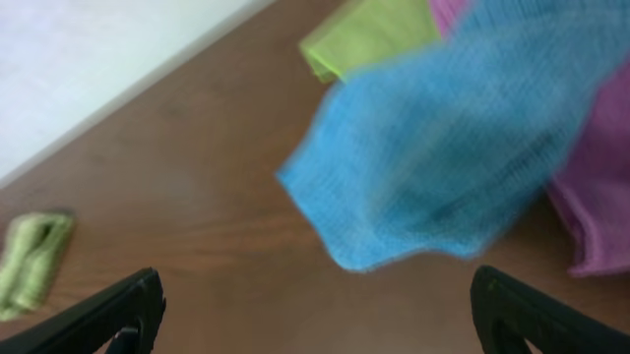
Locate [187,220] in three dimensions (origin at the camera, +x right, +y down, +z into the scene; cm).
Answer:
(-13.8, 5.0, 35.3)

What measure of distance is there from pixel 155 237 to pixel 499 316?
375 millimetres

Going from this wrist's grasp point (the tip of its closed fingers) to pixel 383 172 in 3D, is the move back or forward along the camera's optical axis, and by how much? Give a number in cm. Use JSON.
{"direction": "forward", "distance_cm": 12.2}

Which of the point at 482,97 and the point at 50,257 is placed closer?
the point at 482,97

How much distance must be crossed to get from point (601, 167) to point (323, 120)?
0.601ft

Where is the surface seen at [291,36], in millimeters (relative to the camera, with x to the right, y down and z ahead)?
(-23, -159, 365)

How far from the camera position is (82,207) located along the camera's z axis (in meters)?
0.495

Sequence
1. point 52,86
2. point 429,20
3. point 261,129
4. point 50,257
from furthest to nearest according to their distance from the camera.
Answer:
point 52,86
point 50,257
point 261,129
point 429,20

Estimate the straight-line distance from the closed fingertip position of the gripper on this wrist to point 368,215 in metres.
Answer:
0.127

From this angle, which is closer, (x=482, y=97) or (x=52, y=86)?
(x=482, y=97)

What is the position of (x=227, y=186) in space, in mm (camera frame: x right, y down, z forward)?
(-89, 11, 337)

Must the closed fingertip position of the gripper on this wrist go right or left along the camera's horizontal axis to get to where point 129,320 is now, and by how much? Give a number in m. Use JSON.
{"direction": "left", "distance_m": 0.045}

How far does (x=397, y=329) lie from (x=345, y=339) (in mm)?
38

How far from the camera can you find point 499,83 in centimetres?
16.9

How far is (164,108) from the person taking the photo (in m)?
0.463

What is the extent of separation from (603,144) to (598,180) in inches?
0.78

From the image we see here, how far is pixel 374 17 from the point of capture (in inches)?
11.42

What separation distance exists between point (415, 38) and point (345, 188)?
0.134 m

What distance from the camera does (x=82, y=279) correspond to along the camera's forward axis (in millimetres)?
424

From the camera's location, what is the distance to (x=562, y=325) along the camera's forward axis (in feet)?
0.202

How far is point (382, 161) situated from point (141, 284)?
0.169 m

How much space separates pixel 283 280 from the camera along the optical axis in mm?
264

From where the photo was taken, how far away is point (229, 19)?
453 millimetres

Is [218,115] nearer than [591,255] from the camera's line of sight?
No

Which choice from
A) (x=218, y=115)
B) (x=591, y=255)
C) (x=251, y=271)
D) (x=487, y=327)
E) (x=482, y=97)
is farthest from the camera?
(x=218, y=115)

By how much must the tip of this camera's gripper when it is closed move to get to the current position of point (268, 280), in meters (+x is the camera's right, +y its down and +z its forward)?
(-0.037, 0.055, 0.177)

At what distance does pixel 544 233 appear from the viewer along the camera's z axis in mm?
184
